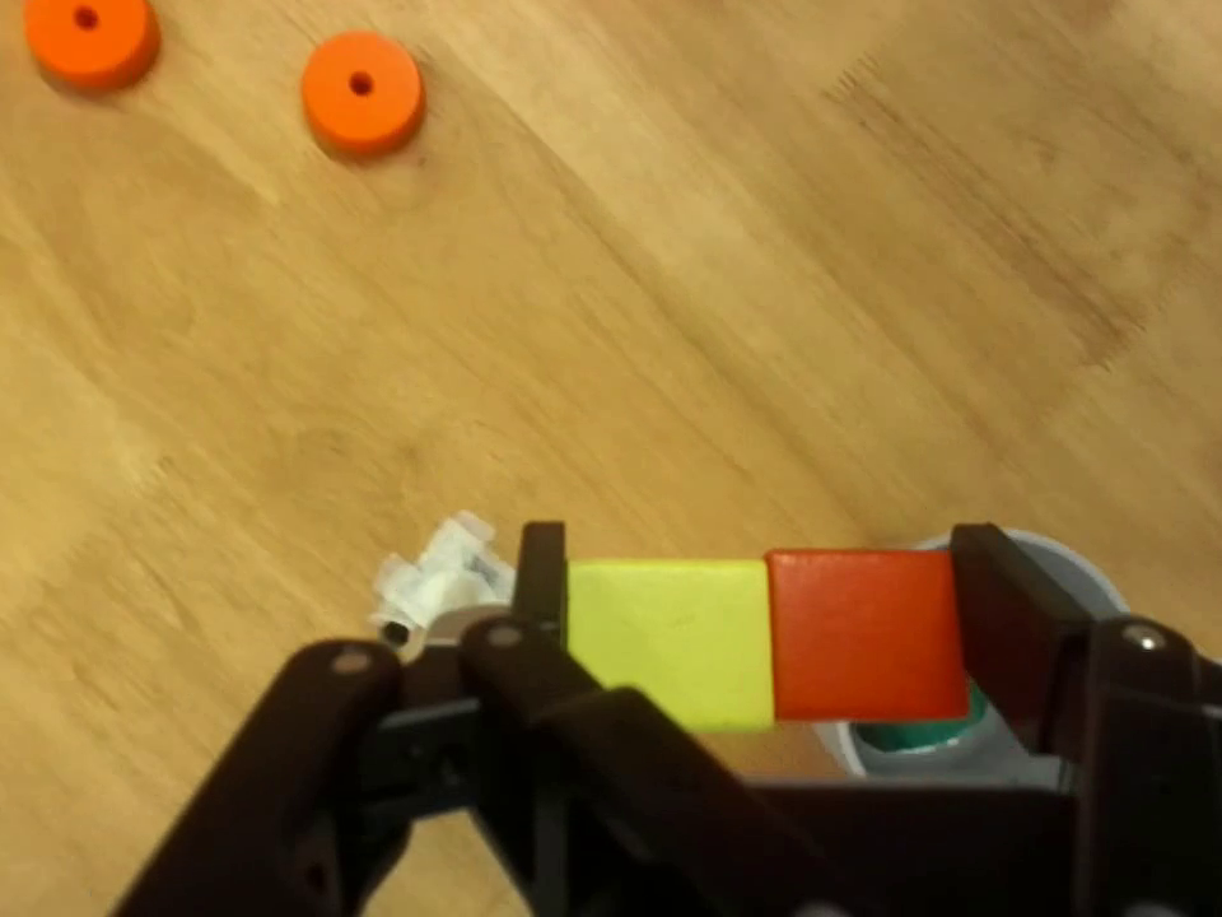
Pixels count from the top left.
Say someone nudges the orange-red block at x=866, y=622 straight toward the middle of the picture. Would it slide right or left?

Left

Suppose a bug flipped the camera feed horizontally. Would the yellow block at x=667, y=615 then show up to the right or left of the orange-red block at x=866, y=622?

Right

